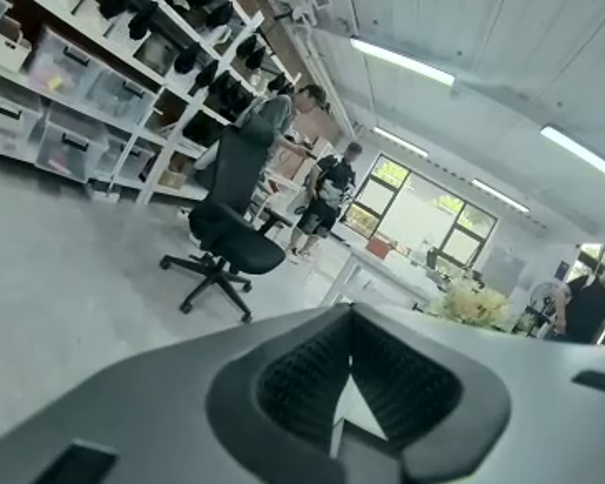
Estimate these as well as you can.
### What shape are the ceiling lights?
They are long, narrow strips.

### How far off is the point at x=427, y=228 from whoever took this picture in feet? Number only.
14.6

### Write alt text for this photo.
A tilted view past a gripper shows a bright workroom with shelves, a black swivel chair and several people.

### The point at x=552, y=79 closer than the point at x=414, y=49?
yes

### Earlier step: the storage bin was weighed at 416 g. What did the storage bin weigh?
The storage bin weighed 416 g.

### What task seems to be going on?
Unclear; perhaps moving the gripper around a workroom

### If I'm looking through this camera, how far away is the office chair at x=220, y=228 in feet? Number only.
4.2

### For this image, determine the depth of the point at x=180, y=188. Report lengths in feet. Number only.
7.7

